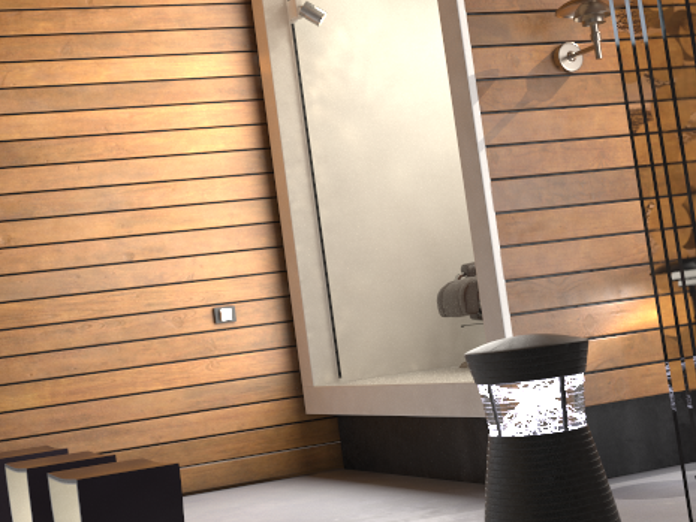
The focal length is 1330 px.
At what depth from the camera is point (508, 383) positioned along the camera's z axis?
2868mm

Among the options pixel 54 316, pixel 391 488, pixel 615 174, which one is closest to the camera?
pixel 615 174

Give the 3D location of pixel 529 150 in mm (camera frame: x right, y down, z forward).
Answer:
(719, -443, 5375)

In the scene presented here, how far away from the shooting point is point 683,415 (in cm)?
280

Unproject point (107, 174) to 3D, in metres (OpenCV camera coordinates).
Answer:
(-1.24, -0.45, 6.72)

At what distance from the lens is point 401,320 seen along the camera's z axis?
7.17 meters

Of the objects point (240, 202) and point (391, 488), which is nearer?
point (391, 488)

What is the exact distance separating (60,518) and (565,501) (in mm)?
2220

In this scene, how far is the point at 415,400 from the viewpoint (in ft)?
19.5

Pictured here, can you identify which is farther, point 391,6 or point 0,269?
point 391,6

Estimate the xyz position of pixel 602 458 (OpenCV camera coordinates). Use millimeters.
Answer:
(1038, 810, 5585)

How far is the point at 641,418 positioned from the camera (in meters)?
5.69

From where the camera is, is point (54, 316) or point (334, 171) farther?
point (334, 171)

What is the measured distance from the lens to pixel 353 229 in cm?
710

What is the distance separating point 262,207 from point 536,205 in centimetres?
209

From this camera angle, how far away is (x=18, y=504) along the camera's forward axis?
5.16 metres

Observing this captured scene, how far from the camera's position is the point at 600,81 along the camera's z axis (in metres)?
5.56

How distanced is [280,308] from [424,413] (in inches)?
56.3

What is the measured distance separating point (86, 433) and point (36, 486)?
5.68 feet

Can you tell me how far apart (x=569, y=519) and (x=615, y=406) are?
2893mm

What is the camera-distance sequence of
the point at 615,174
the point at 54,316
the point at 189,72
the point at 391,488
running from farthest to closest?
the point at 189,72, the point at 54,316, the point at 391,488, the point at 615,174

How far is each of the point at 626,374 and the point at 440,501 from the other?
907mm

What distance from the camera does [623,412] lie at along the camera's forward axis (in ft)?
18.5
